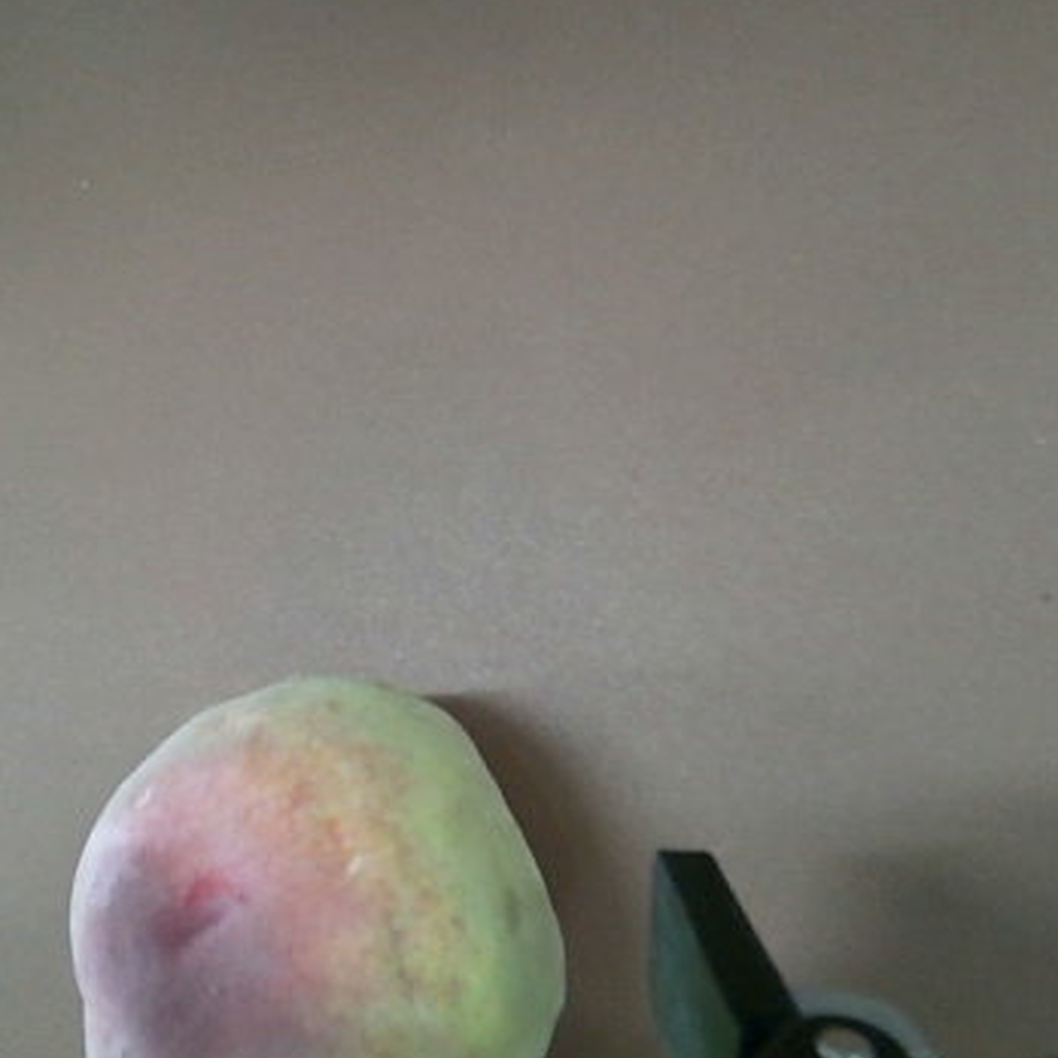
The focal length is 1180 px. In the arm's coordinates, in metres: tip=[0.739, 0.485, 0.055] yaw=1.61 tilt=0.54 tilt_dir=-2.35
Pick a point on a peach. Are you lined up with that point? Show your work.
Peach: pixel (320, 934)
Where the gripper would land: (319, 876)
Offset right in the image: about 0.005 m
Offset up in the image: about -0.006 m
Image right, in the arm's axes = (cos(yaw), sin(yaw)) = (cos(1.61), sin(1.61)) = (-0.039, 0.999)
Image up, in the arm's axes = (-sin(yaw), cos(yaw)) = (-0.999, -0.039)
Move = offset right * image right + offset up * image up = 0.005 * (-0.039, 0.999) + (-0.006) * (-0.999, -0.039) = (0.006, 0.005) m
Goal = tip + move = (0.739, 0.485) + (0.006, 0.005) = (0.745, 0.490) m
Distance to move = sqrt(0.006^2 + 0.005^2) = 0.008 m
Lined up (within 0.02 m)? 0.008 < 0.02, so yes
